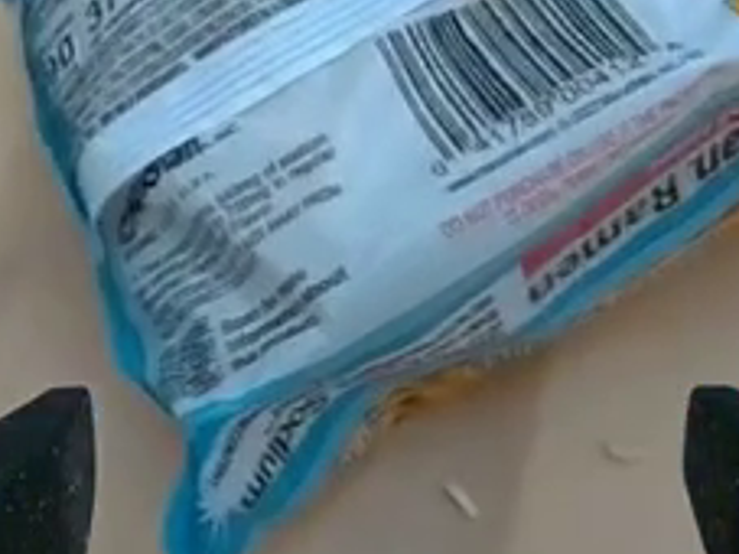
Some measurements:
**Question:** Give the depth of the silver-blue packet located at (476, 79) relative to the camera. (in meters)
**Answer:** 0.135

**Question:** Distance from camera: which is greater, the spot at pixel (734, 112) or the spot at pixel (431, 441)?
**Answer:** spot at pixel (431, 441)

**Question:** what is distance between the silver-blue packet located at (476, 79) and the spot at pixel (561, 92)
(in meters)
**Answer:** 0.011

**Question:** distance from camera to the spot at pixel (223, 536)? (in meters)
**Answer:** 0.135

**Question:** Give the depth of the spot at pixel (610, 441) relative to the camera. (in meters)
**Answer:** 0.162

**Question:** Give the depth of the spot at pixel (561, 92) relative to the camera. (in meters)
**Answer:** 0.133

